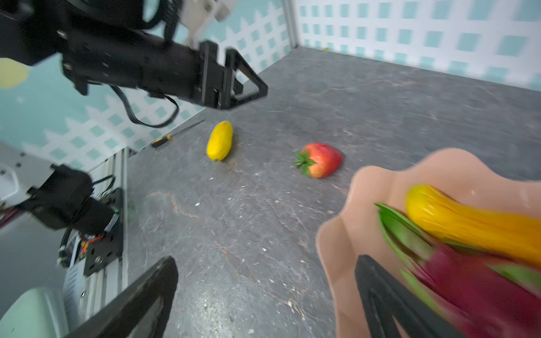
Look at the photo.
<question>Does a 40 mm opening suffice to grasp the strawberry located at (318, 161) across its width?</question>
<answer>Nope</answer>
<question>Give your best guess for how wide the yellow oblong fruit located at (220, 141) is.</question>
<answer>50 mm</answer>
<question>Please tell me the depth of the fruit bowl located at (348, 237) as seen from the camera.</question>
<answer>222 mm</answer>
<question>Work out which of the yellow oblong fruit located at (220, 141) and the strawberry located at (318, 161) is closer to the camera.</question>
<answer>The strawberry</answer>
